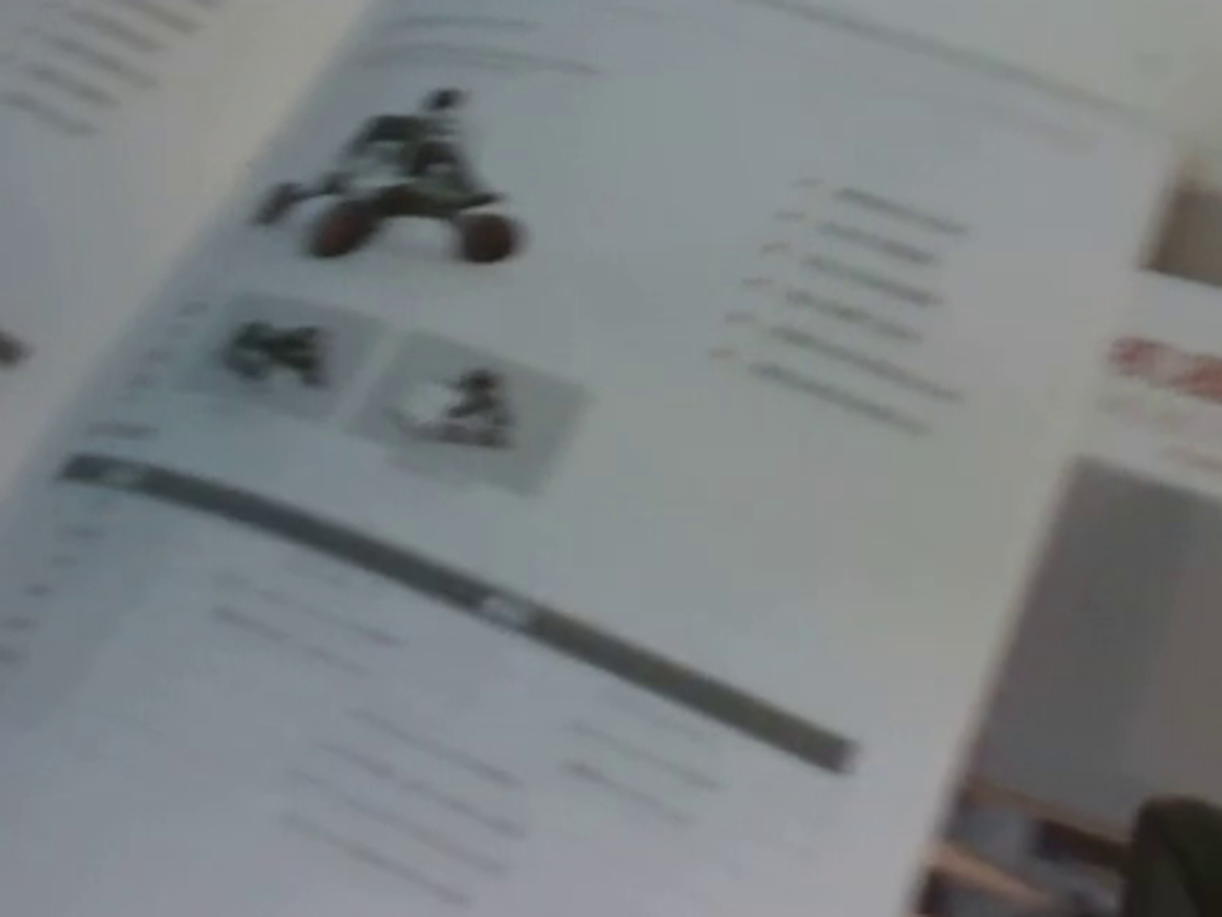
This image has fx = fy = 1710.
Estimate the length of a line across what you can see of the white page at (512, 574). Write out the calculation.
Real size: about 20.1 cm
Endpoints: (85, 419), (960, 737)
Size in the image = sqrt((960 - 85)^2 + (737 - 419)^2) = 931 px
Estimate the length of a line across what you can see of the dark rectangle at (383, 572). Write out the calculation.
Real size: about 17.7 cm
Endpoints: (81, 456), (853, 752)
Size in the image = sqrt((853 - 81)^2 + (752 - 456)^2) = 827 px
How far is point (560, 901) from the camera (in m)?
0.298
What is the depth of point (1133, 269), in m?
0.388
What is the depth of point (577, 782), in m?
0.309
